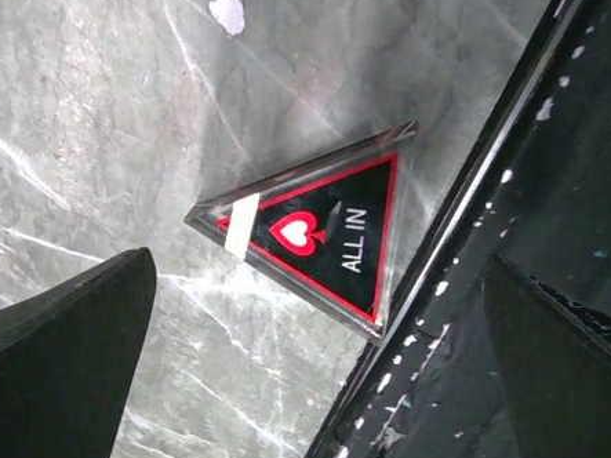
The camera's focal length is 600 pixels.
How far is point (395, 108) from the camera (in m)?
0.158
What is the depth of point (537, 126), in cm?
15.6
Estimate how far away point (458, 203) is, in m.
0.169
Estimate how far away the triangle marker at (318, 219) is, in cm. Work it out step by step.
Actual span ≈ 5.8 cm
Endpoints: (200, 202), (395, 231)
Span in the image = sqrt((395 - 200)^2 + (231 - 202)^2) = 197 px
Distance = focal length * actual span / span in the image = 600 * 5.8 / 197 = 17.7 cm
